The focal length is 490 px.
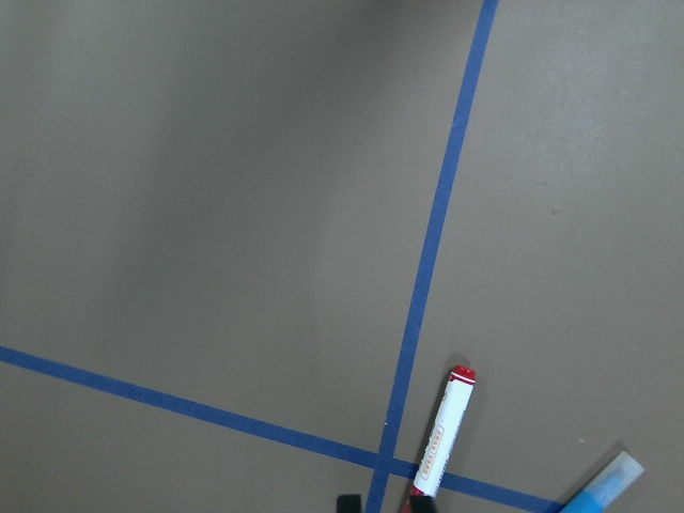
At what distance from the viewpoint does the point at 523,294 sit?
1.034 feet

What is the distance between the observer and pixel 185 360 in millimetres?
326

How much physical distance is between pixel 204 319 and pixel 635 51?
335 millimetres

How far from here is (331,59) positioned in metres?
0.336

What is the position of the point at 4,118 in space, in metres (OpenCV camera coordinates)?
(-0.239, -0.097, 0.348)

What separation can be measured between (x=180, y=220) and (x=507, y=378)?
238mm

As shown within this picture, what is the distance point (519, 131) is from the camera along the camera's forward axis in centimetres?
32.4

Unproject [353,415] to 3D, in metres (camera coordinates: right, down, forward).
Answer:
(0.007, 0.103, 0.316)

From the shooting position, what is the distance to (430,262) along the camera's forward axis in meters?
0.321

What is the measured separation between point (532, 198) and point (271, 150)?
17.5 centimetres

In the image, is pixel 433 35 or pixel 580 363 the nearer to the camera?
pixel 580 363

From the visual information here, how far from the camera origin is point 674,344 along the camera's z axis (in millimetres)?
306

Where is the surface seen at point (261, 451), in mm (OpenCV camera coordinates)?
(-52, 127, 318)

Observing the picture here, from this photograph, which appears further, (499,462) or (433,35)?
(433,35)

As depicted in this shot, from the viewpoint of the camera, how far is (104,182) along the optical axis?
340 mm

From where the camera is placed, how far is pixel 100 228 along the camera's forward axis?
0.337m

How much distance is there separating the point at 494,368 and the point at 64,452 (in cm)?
28.7

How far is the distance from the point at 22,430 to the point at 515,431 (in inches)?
12.74

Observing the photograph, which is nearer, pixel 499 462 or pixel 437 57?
pixel 499 462

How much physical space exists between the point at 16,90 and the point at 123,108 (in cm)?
8.1

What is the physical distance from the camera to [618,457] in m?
0.303
